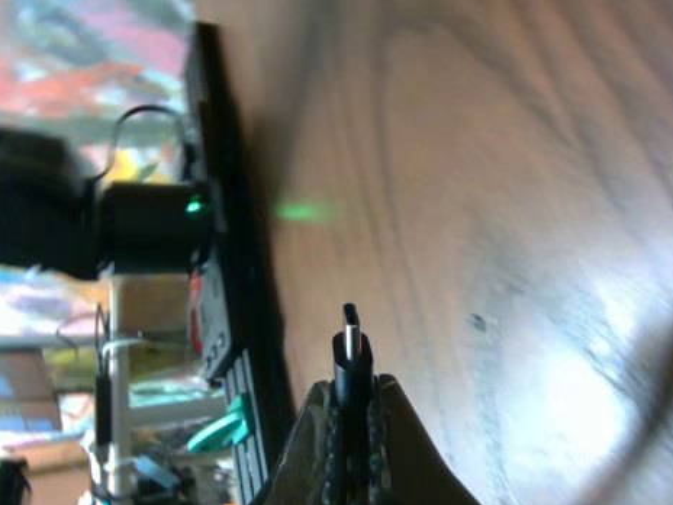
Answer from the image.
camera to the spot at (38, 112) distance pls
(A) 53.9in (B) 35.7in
B
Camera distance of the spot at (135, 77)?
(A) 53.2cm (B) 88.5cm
B
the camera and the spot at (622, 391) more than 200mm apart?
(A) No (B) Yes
A
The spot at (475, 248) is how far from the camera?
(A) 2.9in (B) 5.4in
B
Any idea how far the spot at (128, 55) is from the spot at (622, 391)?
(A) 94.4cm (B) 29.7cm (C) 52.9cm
A
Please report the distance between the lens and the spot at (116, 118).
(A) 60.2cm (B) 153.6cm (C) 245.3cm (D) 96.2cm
D
